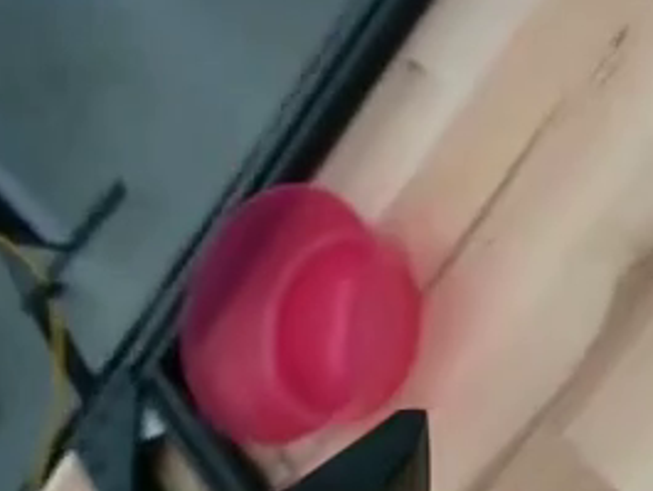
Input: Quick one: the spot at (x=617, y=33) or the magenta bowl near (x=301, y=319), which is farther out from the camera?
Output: magenta bowl near (x=301, y=319)
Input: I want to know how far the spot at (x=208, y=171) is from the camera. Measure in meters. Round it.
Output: 2.00
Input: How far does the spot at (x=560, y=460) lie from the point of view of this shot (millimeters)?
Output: 313
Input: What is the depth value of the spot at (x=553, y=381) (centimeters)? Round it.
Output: 32
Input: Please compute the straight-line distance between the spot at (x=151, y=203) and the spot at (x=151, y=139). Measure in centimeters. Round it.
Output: 17
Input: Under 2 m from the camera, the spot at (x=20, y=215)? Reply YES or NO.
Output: NO
